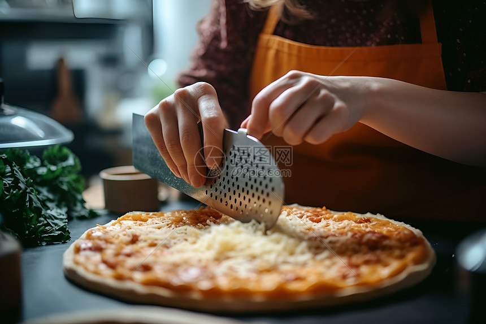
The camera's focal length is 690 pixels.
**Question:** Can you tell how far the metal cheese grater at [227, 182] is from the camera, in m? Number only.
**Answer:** 0.660

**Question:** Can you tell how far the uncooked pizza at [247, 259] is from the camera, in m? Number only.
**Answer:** 0.573

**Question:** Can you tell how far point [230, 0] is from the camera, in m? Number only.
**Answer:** 0.873

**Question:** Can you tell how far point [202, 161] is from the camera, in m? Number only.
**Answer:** 0.668

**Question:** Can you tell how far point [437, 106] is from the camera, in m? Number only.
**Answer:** 0.671

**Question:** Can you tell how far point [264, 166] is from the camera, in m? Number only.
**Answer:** 0.611

